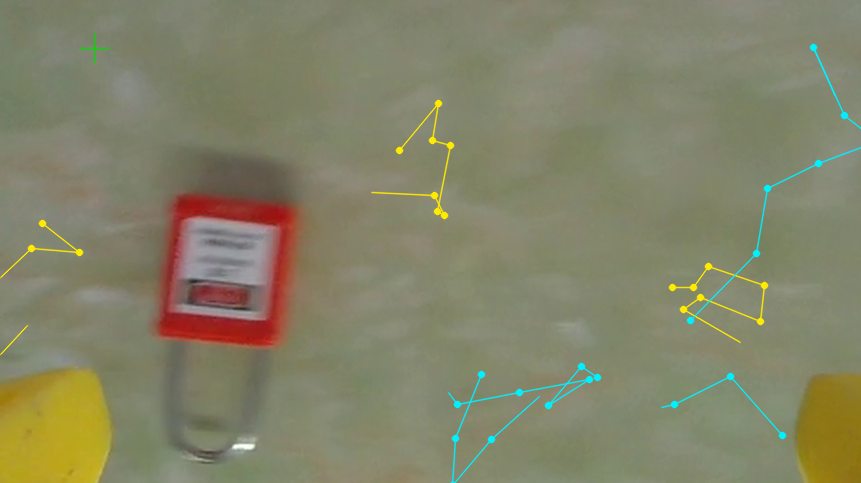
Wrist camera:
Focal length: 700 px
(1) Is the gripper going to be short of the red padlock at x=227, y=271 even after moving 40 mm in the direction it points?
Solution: yes
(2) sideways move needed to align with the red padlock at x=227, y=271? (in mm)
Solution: 71 mm to the left
